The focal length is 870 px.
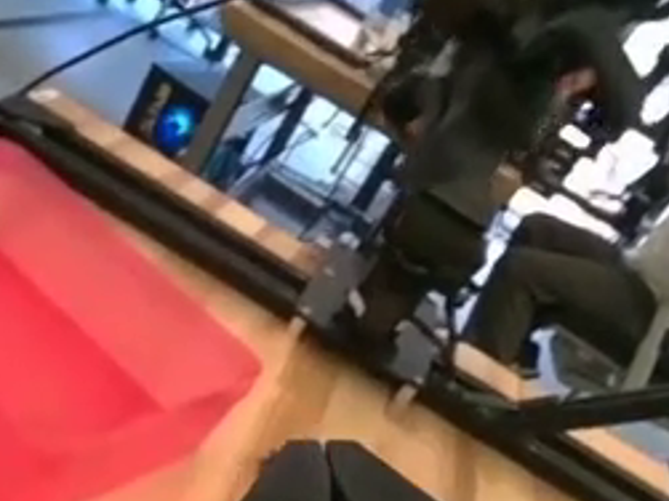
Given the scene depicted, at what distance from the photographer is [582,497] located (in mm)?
737

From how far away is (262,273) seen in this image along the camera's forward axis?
2.474 feet

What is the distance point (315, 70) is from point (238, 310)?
51.58 inches

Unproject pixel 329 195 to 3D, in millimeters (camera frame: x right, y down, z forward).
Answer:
(-28, -192, 3182)

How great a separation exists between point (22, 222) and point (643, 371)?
6.731ft

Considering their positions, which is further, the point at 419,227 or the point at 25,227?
the point at 419,227

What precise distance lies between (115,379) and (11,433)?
178 millimetres

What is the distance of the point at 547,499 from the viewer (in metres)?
0.711

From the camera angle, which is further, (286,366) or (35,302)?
(286,366)

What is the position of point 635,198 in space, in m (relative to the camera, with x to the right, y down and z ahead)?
(0.747, -0.124, 2.270)

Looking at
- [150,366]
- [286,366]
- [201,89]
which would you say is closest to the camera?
[150,366]

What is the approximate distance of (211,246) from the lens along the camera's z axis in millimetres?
741

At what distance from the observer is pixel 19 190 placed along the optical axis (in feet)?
1.911

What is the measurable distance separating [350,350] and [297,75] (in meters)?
1.320

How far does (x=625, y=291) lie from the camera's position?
2.368 meters

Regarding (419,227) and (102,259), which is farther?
(419,227)

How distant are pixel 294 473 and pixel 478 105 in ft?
1.475

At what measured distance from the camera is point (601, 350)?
2414 mm

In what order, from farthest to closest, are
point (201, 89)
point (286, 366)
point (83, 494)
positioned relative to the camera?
point (201, 89) → point (286, 366) → point (83, 494)

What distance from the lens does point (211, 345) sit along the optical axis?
52.2 cm

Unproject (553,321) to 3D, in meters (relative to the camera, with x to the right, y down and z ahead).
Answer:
(0.596, 0.200, 2.447)

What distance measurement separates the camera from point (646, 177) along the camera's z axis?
2257 millimetres

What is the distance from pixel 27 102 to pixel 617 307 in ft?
6.227
